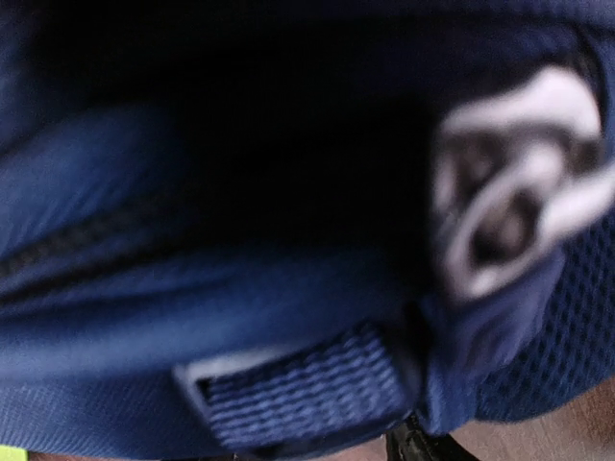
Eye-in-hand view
What's the camera depth reading for the surface at column 434, row 445 (centimetres)?

5.9 centimeters

camera to the surface at column 532, row 446 distance pls
I need it in centimetres.

11.9 centimeters

I'd like the distance from the camera to the surface at column 531, row 447. I need it in centimetres.

11.9 centimeters

Tell me the distance between the camera and the surface at column 483, row 429. I need it in centimetres.

11.9 centimeters

